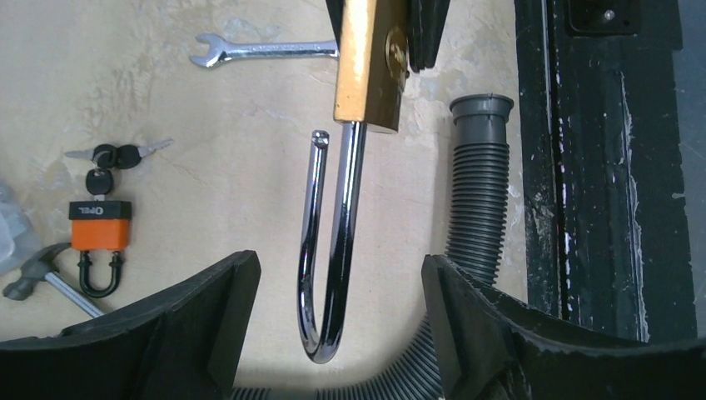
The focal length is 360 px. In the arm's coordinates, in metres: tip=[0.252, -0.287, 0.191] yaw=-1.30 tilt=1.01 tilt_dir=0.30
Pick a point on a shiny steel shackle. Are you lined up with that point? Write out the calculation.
Shiny steel shackle: pixel (320, 345)
Spot straight below the gripper: (339, 260)
Error right in the picture ≈ -0.003 m
Error up in the picture ≈ -0.027 m
Picture right, in the arm's axes = (cos(yaw), sin(yaw)) = (cos(-1.30), sin(-1.30)) = (0.267, -0.964)
Picture up, in the arm's axes = (-sin(yaw), cos(yaw)) = (0.964, 0.267)
Move = error right * picture right + error up * picture up = -0.003 * (0.267, -0.964) + (-0.027) * (0.964, 0.267) = (-0.027, -0.004) m
Goal = tip + move = (0.252, -0.287) + (-0.027, -0.004) = (0.225, -0.291) m
Length of the move = sqrt((-0.027)^2 + (-0.004)^2) = 0.027 m
Lined up (within 0.02 m)? 0.027 >= 0.02, so no
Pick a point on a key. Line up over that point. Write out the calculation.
Key: pixel (99, 177)
Spot straight below the gripper: (339, 260)
Error right in the picture ≈ -0.227 m
Error up in the picture ≈ 0.071 m
Picture right, in the arm's axes = (cos(yaw), sin(yaw)) = (cos(-1.30), sin(-1.30)) = (0.267, -0.964)
Picture up, in the arm's axes = (-sin(yaw), cos(yaw)) = (0.964, 0.267)
Move = error right * picture right + error up * picture up = -0.227 * (0.267, -0.964) + 0.071 * (0.964, 0.267) = (0.008, 0.238) m
Goal = tip + move = (0.252, -0.287) + (0.008, 0.238) = (0.260, -0.049) m
Length of the move = sqrt(0.008^2 + 0.238^2) = 0.238 m
Lined up to begin with (within 0.02 m)? 0.238 >= 0.02, so no
